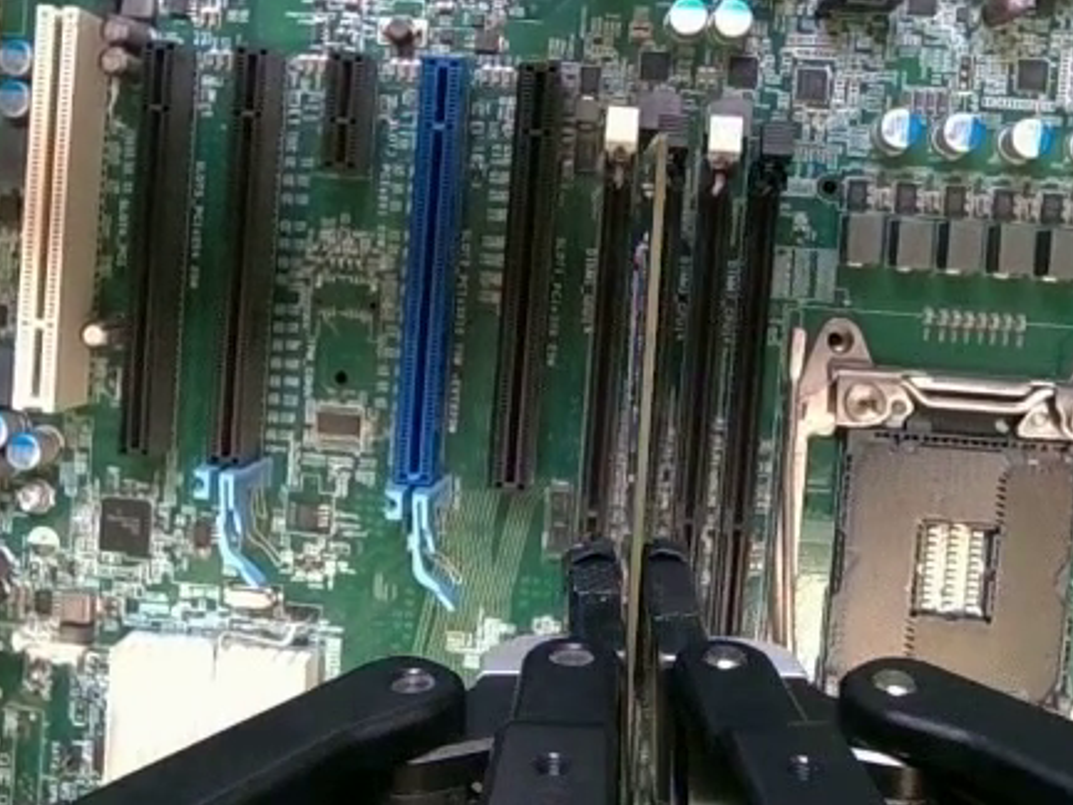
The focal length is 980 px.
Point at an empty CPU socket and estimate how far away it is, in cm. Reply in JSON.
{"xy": [957, 557], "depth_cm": 20.7}
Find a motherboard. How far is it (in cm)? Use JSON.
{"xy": [326, 269], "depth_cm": 21.7}
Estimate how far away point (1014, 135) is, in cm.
19.9
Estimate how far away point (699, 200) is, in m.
0.207
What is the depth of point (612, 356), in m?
0.210
